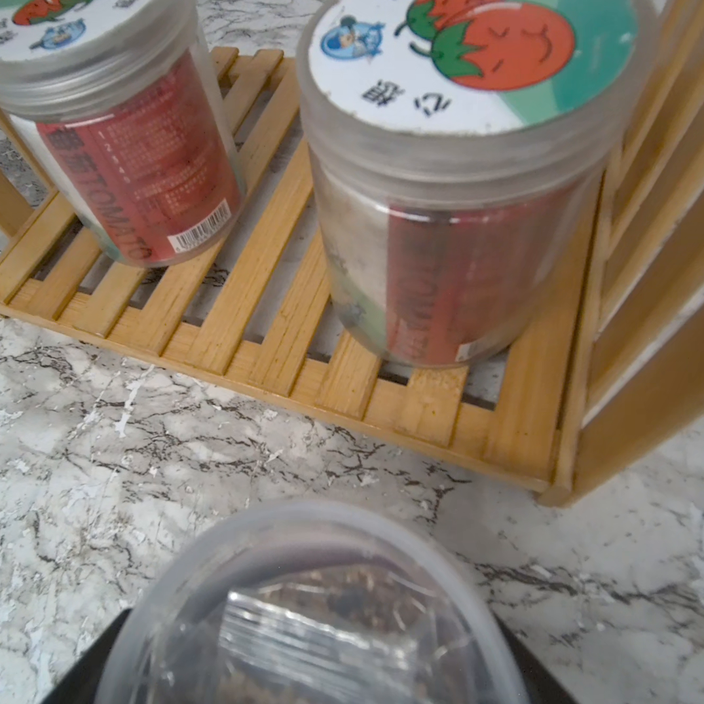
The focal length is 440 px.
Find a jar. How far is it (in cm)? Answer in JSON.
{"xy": [95, 67], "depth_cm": 14.1}
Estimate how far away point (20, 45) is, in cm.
14.4
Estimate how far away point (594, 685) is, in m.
0.135
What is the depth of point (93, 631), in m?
0.166
